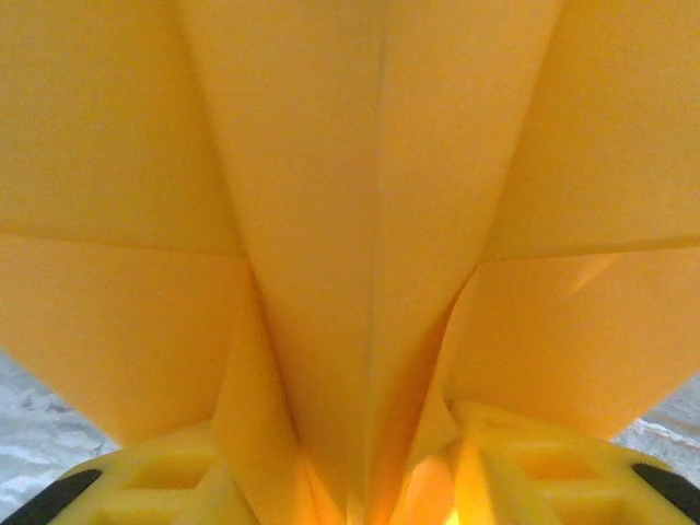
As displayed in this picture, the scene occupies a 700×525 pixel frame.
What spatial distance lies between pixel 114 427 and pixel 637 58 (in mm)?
115

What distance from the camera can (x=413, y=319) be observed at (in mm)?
76

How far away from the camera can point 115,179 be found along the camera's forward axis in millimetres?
74

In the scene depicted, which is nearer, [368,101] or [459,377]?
[368,101]

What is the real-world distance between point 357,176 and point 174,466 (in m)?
0.06

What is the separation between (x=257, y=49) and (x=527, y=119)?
0.04 meters

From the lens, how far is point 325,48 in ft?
0.20

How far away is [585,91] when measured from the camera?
71mm

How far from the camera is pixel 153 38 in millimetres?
69

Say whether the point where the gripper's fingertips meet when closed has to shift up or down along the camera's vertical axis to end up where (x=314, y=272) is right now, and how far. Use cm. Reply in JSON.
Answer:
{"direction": "up", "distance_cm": 3.3}

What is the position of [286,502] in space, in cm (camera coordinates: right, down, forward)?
(-1.4, 4.7, 8.4)

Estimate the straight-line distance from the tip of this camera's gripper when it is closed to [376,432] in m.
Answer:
0.01

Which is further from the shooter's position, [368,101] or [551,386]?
[551,386]

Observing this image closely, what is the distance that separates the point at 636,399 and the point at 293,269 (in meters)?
0.07

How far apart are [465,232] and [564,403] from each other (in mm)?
40

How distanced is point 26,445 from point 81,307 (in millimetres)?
48

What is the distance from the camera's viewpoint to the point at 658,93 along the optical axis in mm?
71

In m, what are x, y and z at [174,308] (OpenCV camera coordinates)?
(-0.033, 0.008, 0.079)

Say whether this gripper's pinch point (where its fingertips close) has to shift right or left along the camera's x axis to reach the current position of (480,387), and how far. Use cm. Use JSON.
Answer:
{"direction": "right", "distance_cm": 2.3}

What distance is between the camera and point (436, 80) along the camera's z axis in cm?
6.3

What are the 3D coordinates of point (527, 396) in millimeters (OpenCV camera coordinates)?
(34, 26, 83)

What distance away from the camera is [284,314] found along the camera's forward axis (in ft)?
0.26

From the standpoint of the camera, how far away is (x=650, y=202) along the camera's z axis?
74 mm

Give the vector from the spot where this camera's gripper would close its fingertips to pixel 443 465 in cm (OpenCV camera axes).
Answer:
(1.5, 0.2, -1.4)
